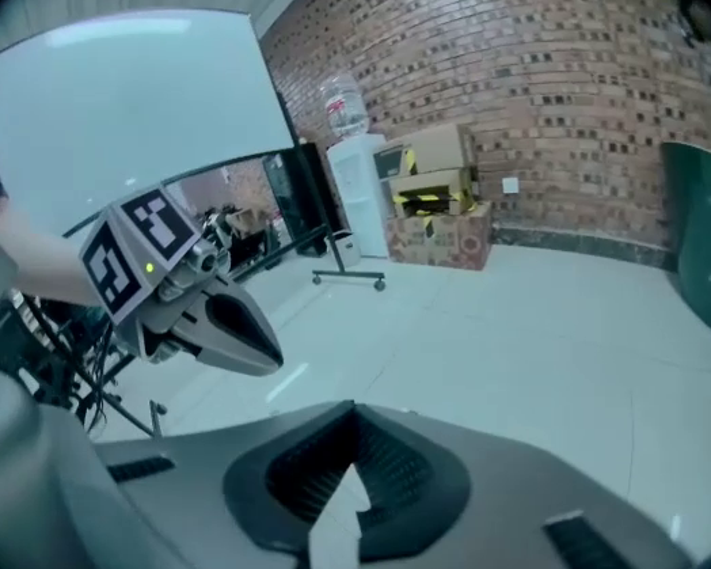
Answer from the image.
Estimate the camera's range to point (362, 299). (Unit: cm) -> Depth: 104.2 cm.
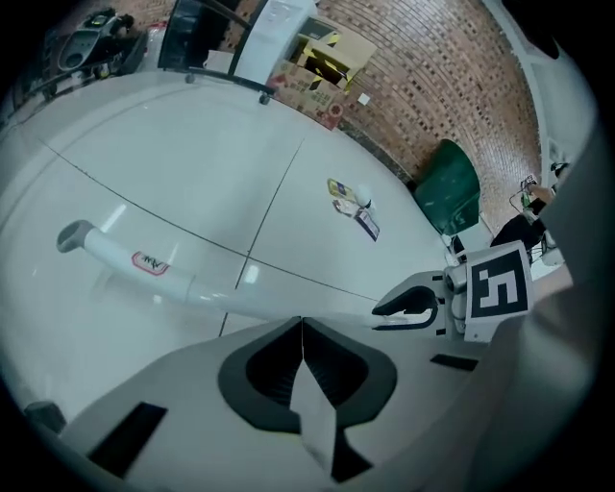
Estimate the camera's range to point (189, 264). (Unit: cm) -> Depth: 15.2 cm.
